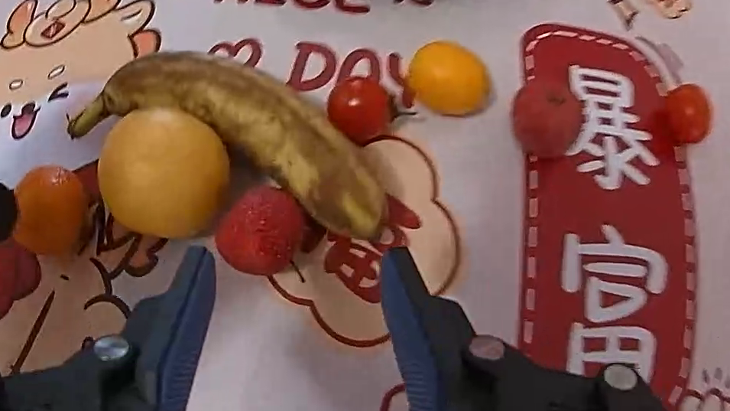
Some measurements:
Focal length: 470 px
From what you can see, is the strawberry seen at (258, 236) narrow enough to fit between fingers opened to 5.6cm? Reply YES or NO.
YES
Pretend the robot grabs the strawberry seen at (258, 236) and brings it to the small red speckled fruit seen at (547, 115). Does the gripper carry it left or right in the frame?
right
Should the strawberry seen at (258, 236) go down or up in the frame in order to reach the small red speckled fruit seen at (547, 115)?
up
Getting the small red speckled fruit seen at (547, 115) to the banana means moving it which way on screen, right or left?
left
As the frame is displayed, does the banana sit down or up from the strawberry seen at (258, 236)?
up
